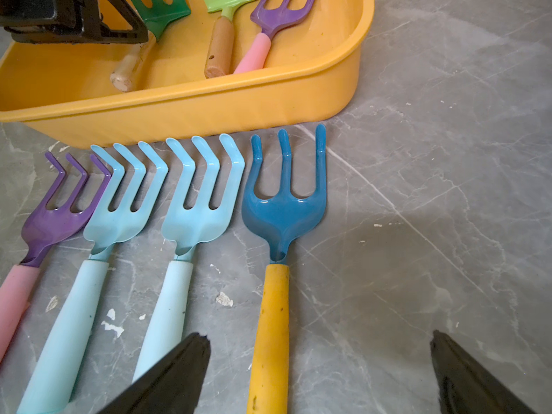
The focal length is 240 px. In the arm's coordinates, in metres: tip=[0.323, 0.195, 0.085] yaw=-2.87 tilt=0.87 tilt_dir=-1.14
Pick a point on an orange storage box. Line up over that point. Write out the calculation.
Orange storage box: at (50, 88)
Where the gripper would land: (331, 333)
Gap right in the picture ≈ -0.293 m
Gap up in the picture ≈ 0.219 m
Picture right, in the arm's axes = (cos(yaw), sin(yaw)) = (cos(-2.87), sin(-2.87)) = (-0.963, -0.268)
Picture up, in the arm's axes = (-sin(yaw), cos(yaw)) = (0.268, -0.963)
Move = gap right · picture right + gap up · picture up = -0.293 · (-0.963, -0.268) + 0.219 · (0.268, -0.963) = (0.341, -0.132) m
New position = tip + move = (0.323, 0.195) + (0.341, -0.132) = (0.664, 0.063) m
Length of the move = √(0.341² + (-0.132)²) = 0.366 m
Lined up to begin with (within 0.02 m)? 0.366 ≥ 0.02, so no
